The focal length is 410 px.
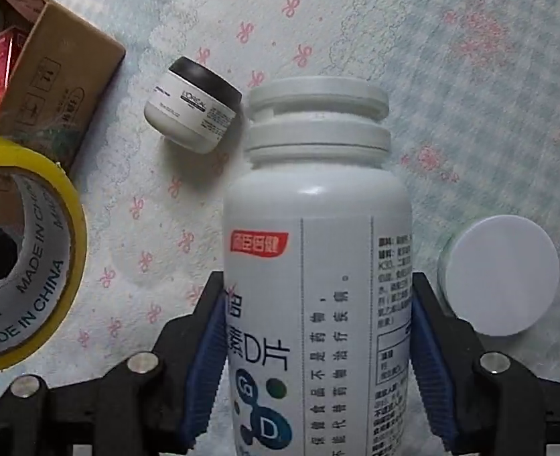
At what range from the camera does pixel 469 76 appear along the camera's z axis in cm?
23.8

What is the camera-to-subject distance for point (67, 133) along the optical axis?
0.29 meters

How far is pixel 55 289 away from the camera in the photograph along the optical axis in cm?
16.5

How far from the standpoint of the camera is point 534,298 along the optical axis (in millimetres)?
197

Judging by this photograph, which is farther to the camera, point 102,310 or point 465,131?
point 102,310

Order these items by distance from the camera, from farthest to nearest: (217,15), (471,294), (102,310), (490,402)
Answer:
(102,310), (217,15), (471,294), (490,402)

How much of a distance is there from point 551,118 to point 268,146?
0.23 meters

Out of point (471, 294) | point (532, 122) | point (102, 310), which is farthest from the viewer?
point (102, 310)

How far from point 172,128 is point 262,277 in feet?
0.59

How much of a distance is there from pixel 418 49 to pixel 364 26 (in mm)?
41

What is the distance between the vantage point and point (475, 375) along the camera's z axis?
0.240 ft

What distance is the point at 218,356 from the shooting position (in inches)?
3.81

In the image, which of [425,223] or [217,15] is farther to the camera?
[217,15]

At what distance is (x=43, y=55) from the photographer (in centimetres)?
22.6

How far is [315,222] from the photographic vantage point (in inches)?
3.27

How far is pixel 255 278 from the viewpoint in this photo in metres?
0.09

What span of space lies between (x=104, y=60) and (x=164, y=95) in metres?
0.10

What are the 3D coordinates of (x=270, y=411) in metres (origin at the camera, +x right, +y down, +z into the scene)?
(-0.003, 0.043, 0.090)

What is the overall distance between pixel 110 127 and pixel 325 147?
10.57 inches

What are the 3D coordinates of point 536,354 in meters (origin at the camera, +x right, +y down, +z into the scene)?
(0.170, 0.091, 0.230)

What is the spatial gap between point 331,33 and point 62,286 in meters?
0.23

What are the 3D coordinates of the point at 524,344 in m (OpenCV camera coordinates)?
(0.160, 0.083, 0.232)

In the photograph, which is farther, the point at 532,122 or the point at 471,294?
the point at 532,122
